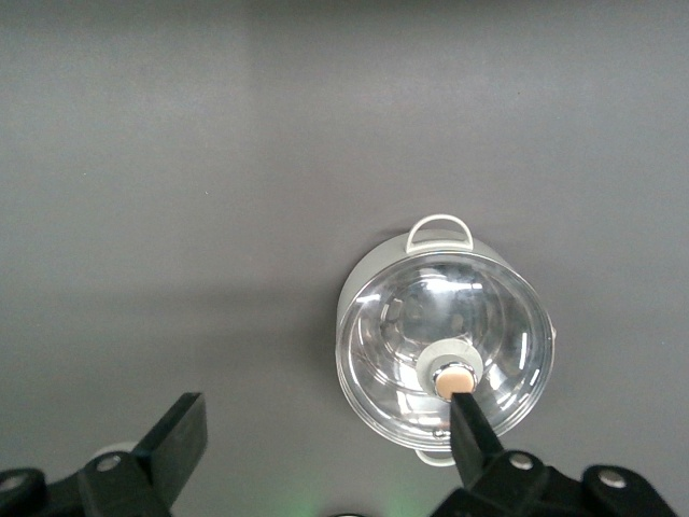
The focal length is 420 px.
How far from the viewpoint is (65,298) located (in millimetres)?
592

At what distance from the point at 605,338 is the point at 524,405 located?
8.42 inches

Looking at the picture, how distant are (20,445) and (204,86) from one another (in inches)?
24.43

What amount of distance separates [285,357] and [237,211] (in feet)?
0.720

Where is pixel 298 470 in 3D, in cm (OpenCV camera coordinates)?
(-7.7, 33.0, 65.2)

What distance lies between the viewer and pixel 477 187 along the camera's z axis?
546mm

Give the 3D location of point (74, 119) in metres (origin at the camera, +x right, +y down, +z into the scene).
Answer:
(-0.354, -0.183, 0.535)

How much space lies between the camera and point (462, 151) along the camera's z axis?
1.757ft

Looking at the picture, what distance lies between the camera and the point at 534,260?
56.7cm

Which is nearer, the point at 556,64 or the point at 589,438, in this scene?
the point at 556,64

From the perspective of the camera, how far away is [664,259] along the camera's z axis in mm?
563

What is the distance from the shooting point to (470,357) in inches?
16.26

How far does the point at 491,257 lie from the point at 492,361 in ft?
0.591

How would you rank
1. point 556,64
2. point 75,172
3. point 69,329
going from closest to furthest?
point 556,64 < point 75,172 < point 69,329

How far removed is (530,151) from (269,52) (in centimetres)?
35.2

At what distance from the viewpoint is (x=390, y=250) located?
486 millimetres

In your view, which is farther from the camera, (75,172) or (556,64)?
(75,172)

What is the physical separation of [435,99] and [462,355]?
12.46 inches

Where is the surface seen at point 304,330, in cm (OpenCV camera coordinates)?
(-6.2, 10.0, 59.6)

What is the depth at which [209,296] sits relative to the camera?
587 millimetres

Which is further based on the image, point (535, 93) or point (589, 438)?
point (589, 438)

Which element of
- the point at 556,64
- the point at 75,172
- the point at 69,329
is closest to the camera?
the point at 556,64

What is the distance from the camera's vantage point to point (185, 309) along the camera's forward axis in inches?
23.32
